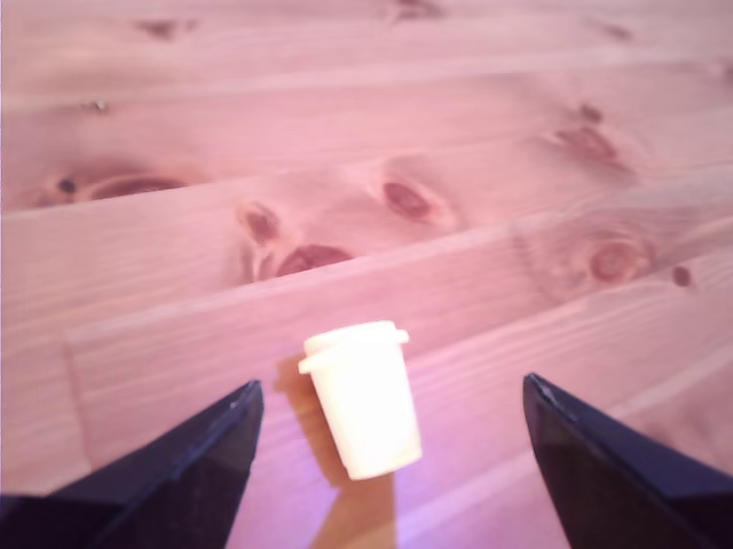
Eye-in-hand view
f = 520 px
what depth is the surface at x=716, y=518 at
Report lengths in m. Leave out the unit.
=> 0.062
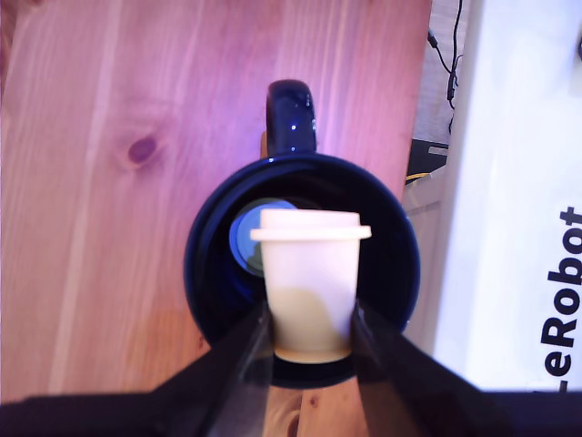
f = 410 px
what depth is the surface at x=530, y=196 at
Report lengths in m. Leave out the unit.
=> 0.234
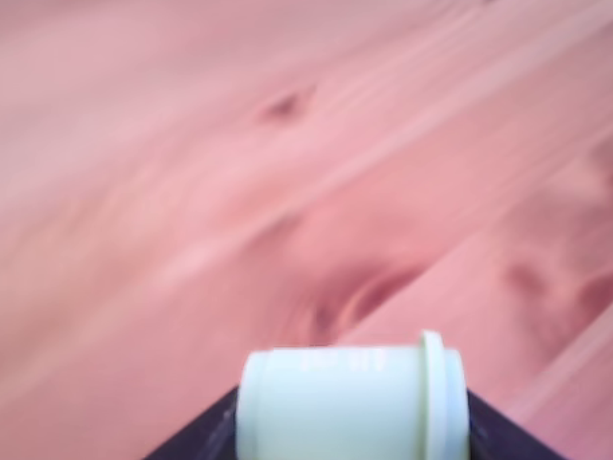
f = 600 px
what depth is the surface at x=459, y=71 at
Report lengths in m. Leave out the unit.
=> 0.262
